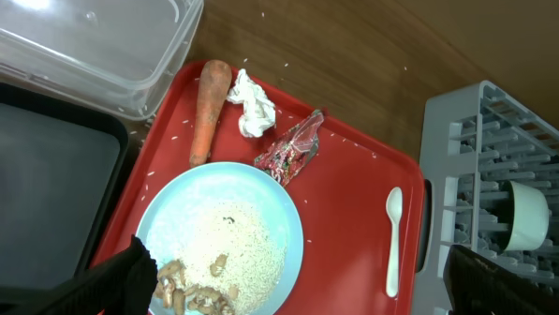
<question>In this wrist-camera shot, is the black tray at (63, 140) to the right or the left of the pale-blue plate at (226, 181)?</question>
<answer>left</answer>
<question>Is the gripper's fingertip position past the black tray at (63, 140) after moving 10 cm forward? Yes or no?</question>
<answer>no</answer>
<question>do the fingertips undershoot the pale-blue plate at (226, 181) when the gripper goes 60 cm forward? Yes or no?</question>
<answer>no</answer>
